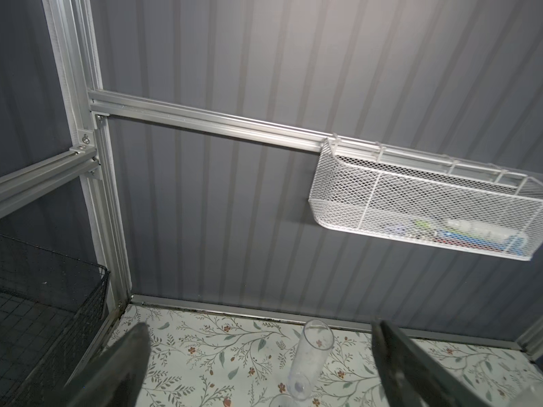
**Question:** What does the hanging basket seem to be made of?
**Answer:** It seems to be made of white-coated metal mesh.

**Question:** Find the depth of point (143,32). Use centimetres. Number only.
**Answer:** 36

**Question:** How far back from the lens is the point at (313,352)? Use centimetres. Number only.
**Answer:** 33

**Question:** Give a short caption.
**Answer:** Gripper facing a corrugated wall

**Question:** distance camera point (27,188)
Use centimetres. Number only.
**Answer:** 30

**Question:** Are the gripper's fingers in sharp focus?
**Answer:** No, they're blurry

